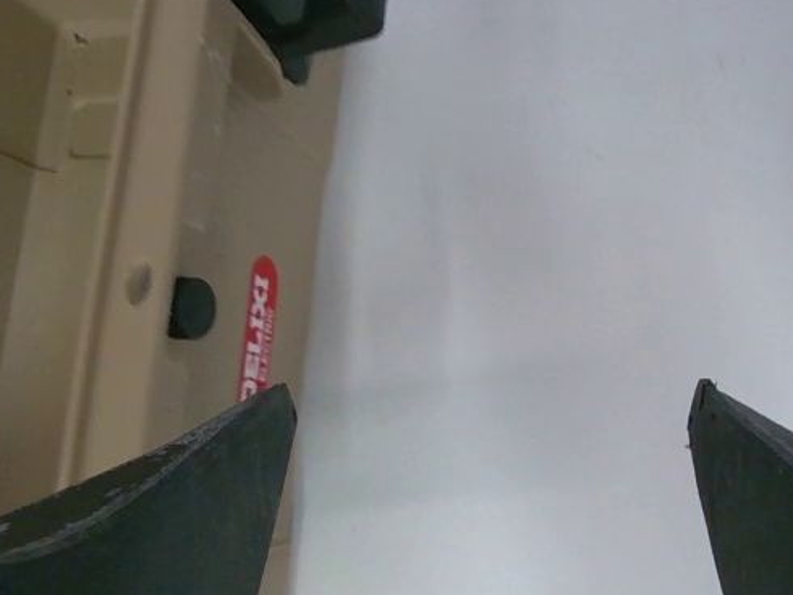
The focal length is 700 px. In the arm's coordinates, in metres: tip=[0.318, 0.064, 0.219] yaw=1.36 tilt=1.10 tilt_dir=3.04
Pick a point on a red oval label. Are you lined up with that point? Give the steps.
Red oval label: pixel (261, 316)
Where the gripper would land if it went straight down: (579, 437)
Error right in the picture ≈ -0.139 m
Error up in the picture ≈ 0.053 m
Picture right, in the arm's axes = (cos(yaw), sin(yaw)) = (cos(1.36), sin(1.36)) = (0.209, 0.978)
Picture up, in the arm's axes = (-sin(yaw), cos(yaw)) = (-0.978, 0.209)
Move = error right · picture right + error up · picture up = -0.139 · (0.209, 0.978) + 0.053 · (-0.978, 0.209) = (-0.081, -0.125) m
Target = tip + move = (0.318, 0.064) + (-0.081, -0.125) = (0.237, -0.061) m
Length of the move = √((-0.081)² + (-0.125)²) = 0.149 m
Lined up (within 0.02 m)? 0.149 ≥ 0.02, so no
